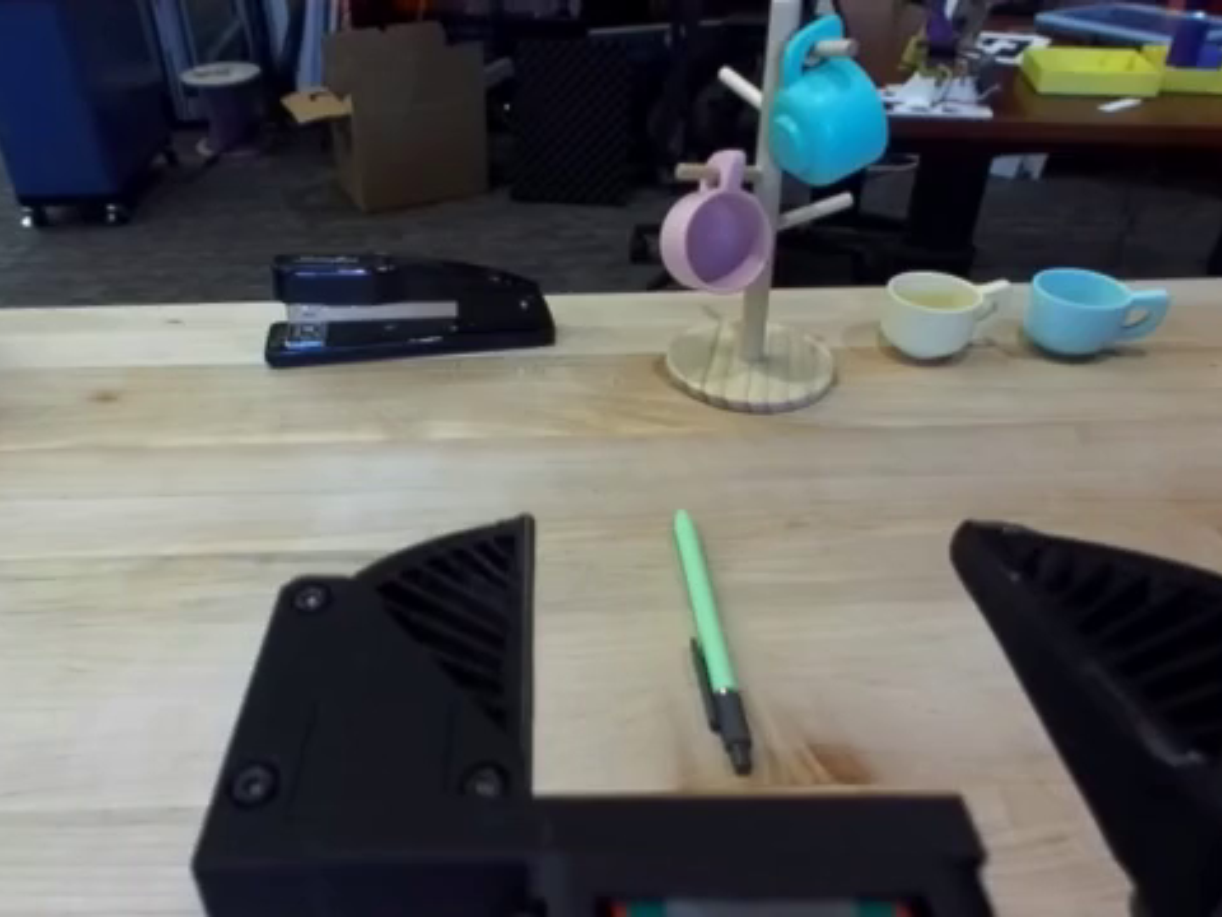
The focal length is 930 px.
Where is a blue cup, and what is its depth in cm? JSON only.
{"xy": [1080, 314], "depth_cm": 55.0}
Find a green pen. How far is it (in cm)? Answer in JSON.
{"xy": [711, 661], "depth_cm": 37.5}
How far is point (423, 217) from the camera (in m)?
3.17
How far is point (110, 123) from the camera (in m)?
3.11
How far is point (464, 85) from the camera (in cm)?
306.9
